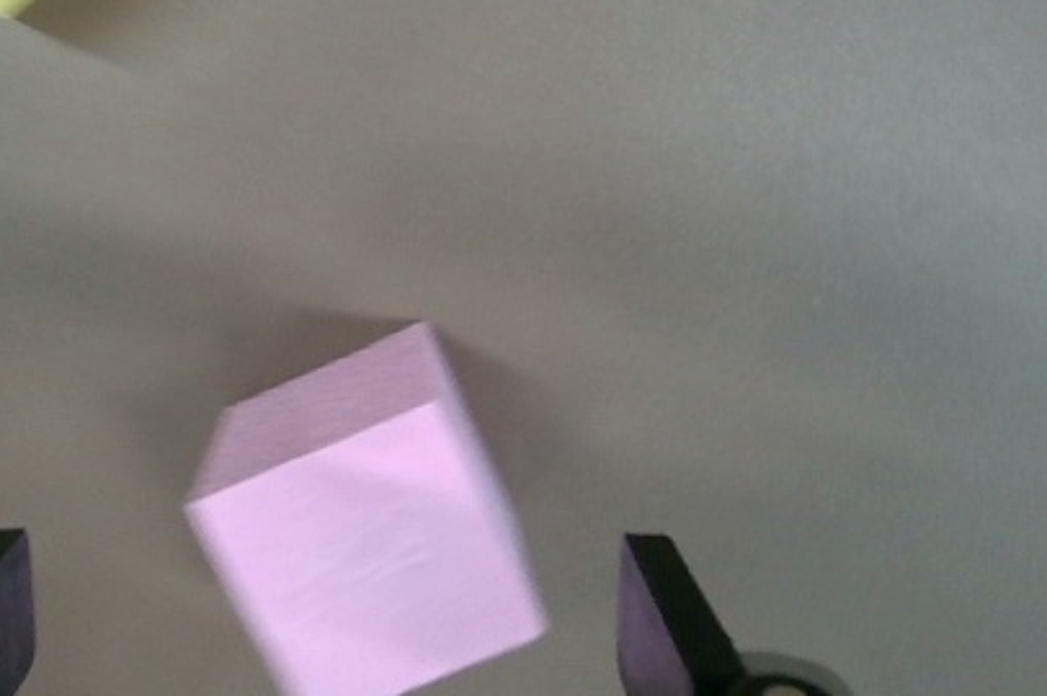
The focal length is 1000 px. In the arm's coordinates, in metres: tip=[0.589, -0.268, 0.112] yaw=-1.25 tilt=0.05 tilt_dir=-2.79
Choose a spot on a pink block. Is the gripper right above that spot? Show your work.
Pink block: pixel (346, 511)
Spot straight below the gripper: (339, 463)
Gap right in the image ≈ 0.002 m
Gap up in the image ≈ -0.011 m
Image right, in the arm's axes = (cos(yaw), sin(yaw)) = (cos(-1.25), sin(-1.25)) = (0.315, -0.949)
Image up, in the arm's axes = (-sin(yaw), cos(yaw)) = (0.949, 0.315)
Move = gap right * image right + gap up * image up = 0.002 * (0.315, -0.949) + (-0.011) * (0.949, 0.315) = (-0.010, -0.005) m
New position = tip + move = (0.589, -0.268) + (-0.010, -0.005) = (0.579, -0.273) m
Length of the move = sqrt((-0.010)^2 + (-0.005)^2) = 0.011 m
Lined up (within 0.02 m)? 0.011 < 0.02, so yes
